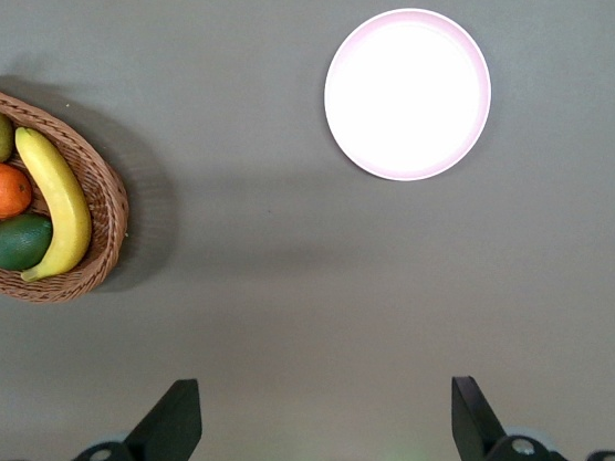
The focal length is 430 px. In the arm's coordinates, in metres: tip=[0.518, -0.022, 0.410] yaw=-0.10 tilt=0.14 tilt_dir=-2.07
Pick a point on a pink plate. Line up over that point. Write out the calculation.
Pink plate: pixel (407, 94)
Spot straight below the gripper: (360, 198)
Error right in the picture: about 0.058 m
Error up in the picture: about 0.129 m
Picture right, in the arm's axes = (cos(yaw), sin(yaw)) = (cos(-0.10), sin(-0.10)) = (0.995, -0.100)
Picture up, in the arm's axes = (-sin(yaw), cos(yaw)) = (0.100, 0.995)
Move = error right * picture right + error up * picture up = 0.058 * (0.995, -0.100) + 0.129 * (0.100, 0.995) = (0.071, 0.123) m
Target = tip + move = (0.518, -0.022) + (0.071, 0.123) = (0.589, 0.101) m
Distance to move = sqrt(0.071^2 + 0.123^2) = 0.142 m
Lined up before moving (within 0.02 m)? 0.142 >= 0.02, so no
